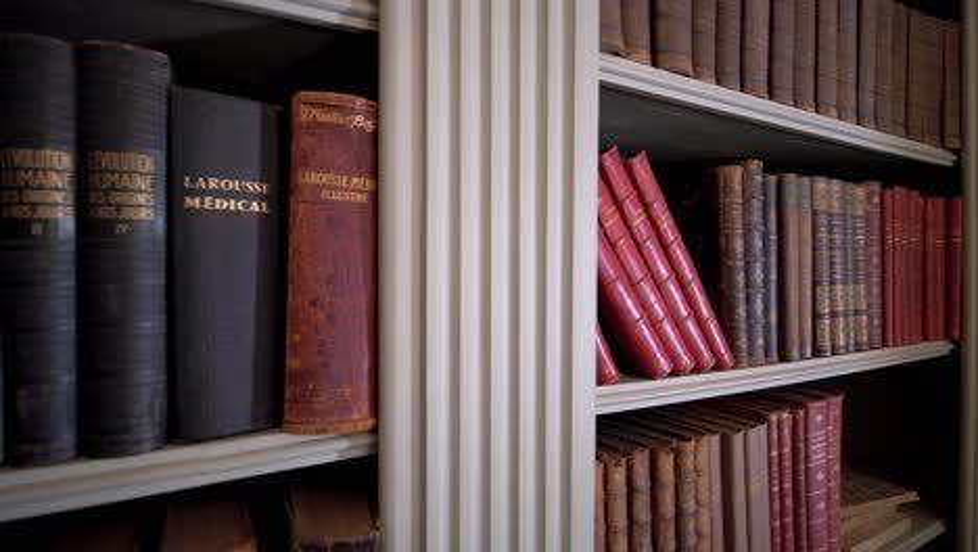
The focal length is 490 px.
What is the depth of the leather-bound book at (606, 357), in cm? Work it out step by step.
Edges: (598, 322), (599, 384)
Actual size ≈ 7.4 cm
Size in pixels = √((599 - 598)² + (384 - 322)²) = 62 px
Depth = focal length · actual size / size in pixels = 490 · 7.4 / 62 = 58.5 cm
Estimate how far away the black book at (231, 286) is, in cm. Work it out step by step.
Edges: (224, 93), (224, 436)
Actual size ≈ 27.1 cm
Size in pixels = 436 - 93 = 343 px
Depth = focal length · actual size / size in pixels = 490 · 27.1 / 343 = 38.7 cm
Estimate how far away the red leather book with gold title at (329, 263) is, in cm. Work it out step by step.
Edges: (331, 91), (329, 434)
Actual size ≈ 29.2 cm
Size in pixels = √((331 - 329)² + (434 - 91)²) = 343 px
Depth = focal length · actual size / size in pixels = 490 · 29.2 / 343 = 41.7 cm
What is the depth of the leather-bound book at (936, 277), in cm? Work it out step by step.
Edges: (935, 197), (934, 340)
Actual size ≈ 28.1 cm
Size in pixels = √((935 - 934)² + (340 - 197)²) = 143 px
Depth = focal length · actual size / size in pixels = 490 · 28.1 / 143 = 96.3 cm
